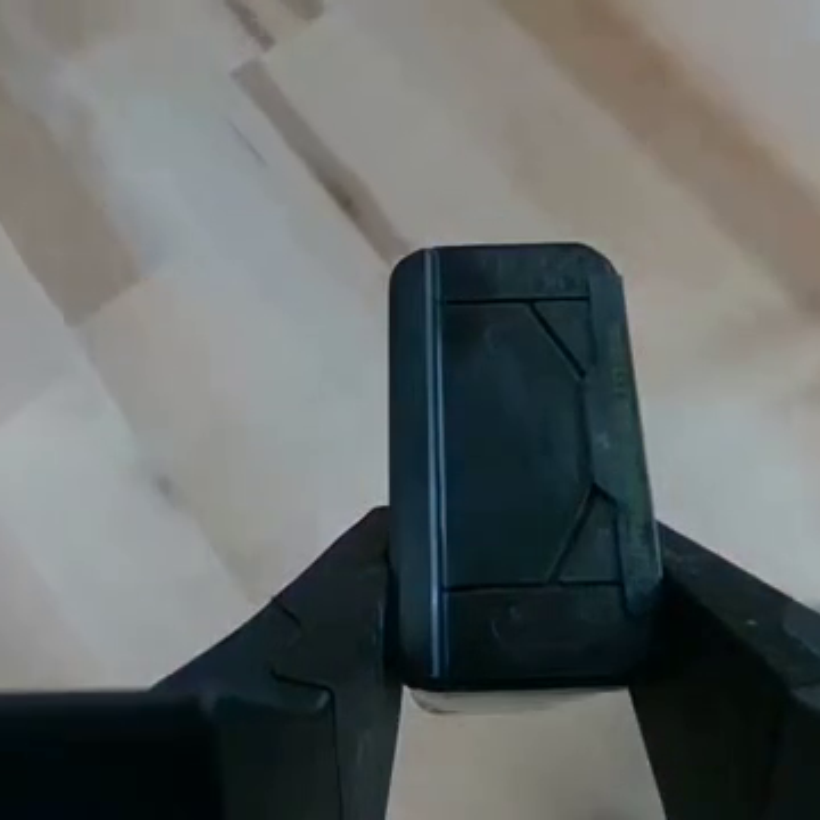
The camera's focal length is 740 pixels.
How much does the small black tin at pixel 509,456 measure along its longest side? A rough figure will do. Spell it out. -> Fifty-four millimetres
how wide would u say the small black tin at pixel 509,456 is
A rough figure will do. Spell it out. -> Thirty millimetres
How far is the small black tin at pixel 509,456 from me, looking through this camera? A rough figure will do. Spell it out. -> Eighty-six millimetres
